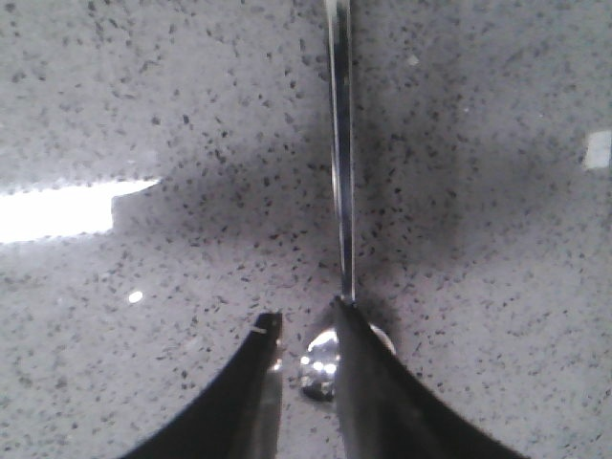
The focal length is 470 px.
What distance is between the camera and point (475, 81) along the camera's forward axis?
15.7cm

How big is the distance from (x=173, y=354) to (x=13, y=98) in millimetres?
96

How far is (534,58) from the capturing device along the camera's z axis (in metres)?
0.157

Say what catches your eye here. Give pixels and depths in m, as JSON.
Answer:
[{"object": "shiny silver oval-bowled spoon", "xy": [340, 171], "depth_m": 0.158}, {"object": "speckled grey bench", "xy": [144, 114], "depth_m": 0.145}]

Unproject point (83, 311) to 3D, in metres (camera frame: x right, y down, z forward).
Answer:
(-0.073, 0.031, 0.159)

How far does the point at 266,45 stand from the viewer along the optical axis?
0.145m

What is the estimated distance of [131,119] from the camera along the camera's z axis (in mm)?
145

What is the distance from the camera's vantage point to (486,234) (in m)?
0.172

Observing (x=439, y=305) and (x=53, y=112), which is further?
(x=439, y=305)

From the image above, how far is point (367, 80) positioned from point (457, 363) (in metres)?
0.114

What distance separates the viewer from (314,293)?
169 millimetres

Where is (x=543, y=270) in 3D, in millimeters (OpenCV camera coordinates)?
(91, 20, 179)

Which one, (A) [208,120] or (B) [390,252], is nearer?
(A) [208,120]

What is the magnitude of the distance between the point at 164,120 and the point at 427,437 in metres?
0.118

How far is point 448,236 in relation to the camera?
170 mm

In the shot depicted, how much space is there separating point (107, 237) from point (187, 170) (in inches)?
1.35

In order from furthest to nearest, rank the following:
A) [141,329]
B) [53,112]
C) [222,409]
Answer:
[141,329], [53,112], [222,409]

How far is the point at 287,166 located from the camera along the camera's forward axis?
155 millimetres
